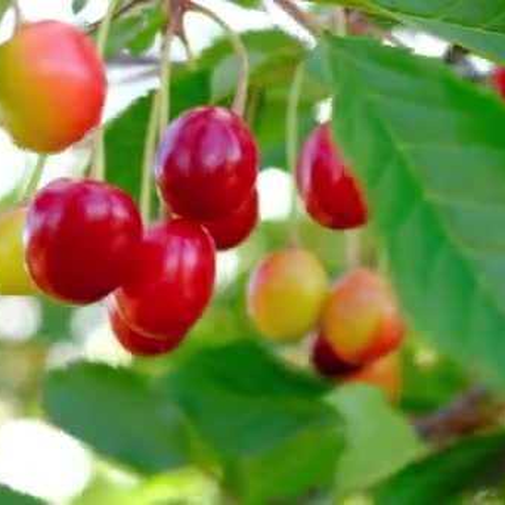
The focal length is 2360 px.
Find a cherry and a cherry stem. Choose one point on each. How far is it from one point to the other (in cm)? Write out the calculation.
Cherry: at (47, 86), depth ≈ 36.3 cm
Cherry stem: at (293, 149), depth ≈ 47.5 cm
Offset across the image ≈ 4.1 cm
Depth offset = 47.5 - 36.3 = 11.2 cm
Distance = √(offset across the image² + depth offset²) = √(4.1² + 11.2²) = 11.9 cm
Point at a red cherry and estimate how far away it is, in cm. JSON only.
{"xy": [81, 239], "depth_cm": 38.6}
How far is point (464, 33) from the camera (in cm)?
38.2
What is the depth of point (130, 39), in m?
0.492
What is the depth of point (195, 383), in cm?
56.6
